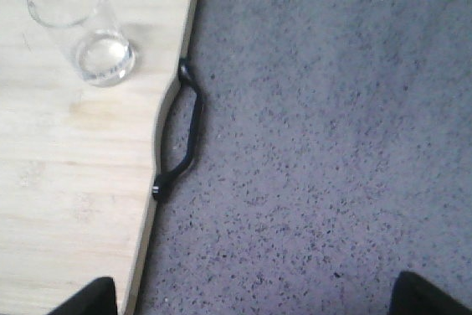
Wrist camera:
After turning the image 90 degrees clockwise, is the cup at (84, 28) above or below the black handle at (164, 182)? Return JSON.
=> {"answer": "above"}
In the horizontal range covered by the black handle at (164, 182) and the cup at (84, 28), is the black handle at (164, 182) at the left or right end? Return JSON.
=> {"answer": "right"}
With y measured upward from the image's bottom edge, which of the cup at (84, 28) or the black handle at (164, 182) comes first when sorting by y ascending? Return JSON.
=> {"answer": "the black handle"}
